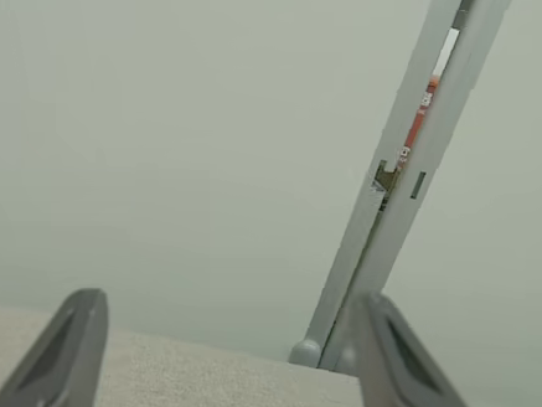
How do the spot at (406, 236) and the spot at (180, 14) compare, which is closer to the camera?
The spot at (180, 14)
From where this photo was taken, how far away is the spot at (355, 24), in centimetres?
71.0 centimetres
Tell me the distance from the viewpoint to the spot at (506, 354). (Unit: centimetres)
87.5 centimetres
